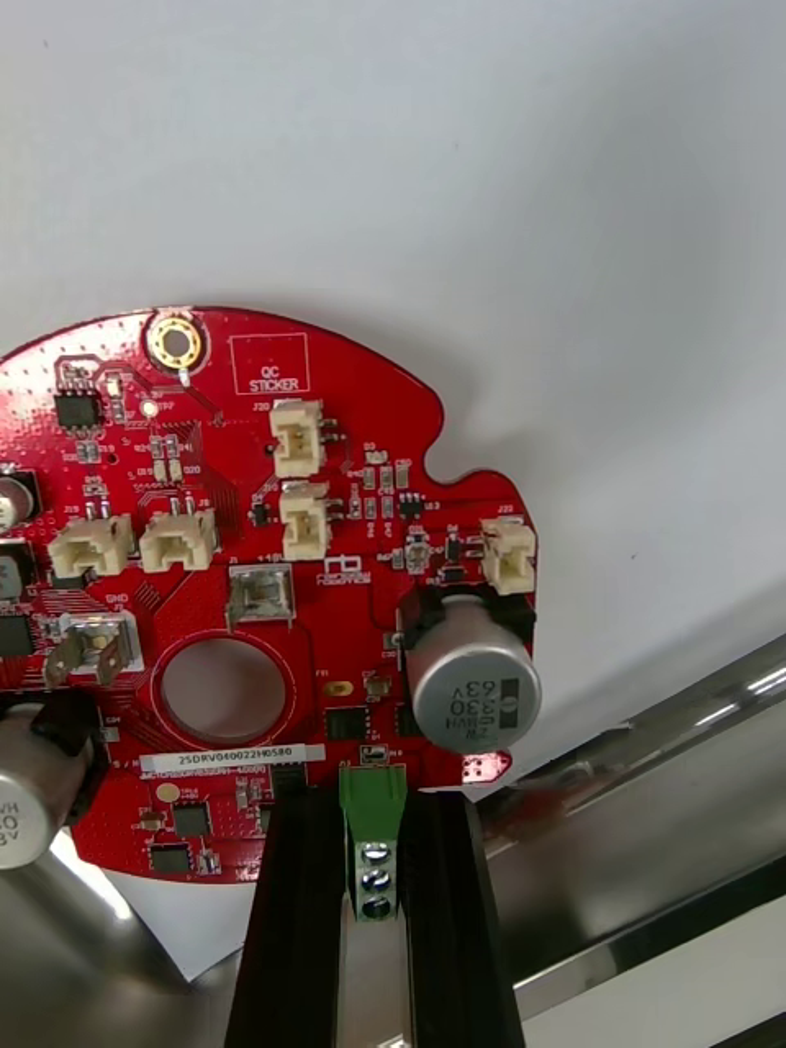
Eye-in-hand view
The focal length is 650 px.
Question: Width across the grey capacitor at (467, 678), please. Reply in plain English.
Answer: Width-wise, the grey capacitor at (467, 678) comes in at 0.020 m.

Question: Any idea how far the grey capacitor at (467, 678) is from the green connector at (372, 806)? Reply in plain English.
Answer: A string stretched from the grey capacitor at (467, 678) to the green connector at (372, 806) would measure 0.029 m.

